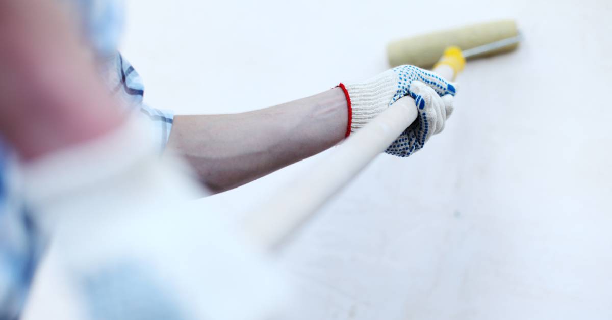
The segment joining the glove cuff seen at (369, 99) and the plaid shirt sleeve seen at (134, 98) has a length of 1.1 ft.
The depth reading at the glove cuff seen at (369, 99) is 3.4 ft.
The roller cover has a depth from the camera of 4.1 ft.
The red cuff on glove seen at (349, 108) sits 3.4 ft from the camera.
